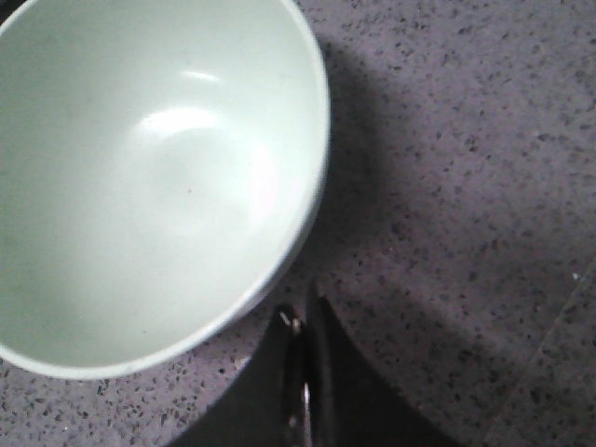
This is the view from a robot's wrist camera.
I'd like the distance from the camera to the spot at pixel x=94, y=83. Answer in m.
It's roughly 0.176 m from the lens.

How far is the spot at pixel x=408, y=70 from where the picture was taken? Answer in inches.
I'd estimate 6.7 in.

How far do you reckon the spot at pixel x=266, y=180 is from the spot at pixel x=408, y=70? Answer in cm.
Estimated: 6.7 cm.

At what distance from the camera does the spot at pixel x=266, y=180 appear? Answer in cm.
Roughly 17.1 cm from the viewpoint.

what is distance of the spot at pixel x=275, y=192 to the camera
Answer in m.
I'd estimate 0.167 m.

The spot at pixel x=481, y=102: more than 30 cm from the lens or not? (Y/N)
N

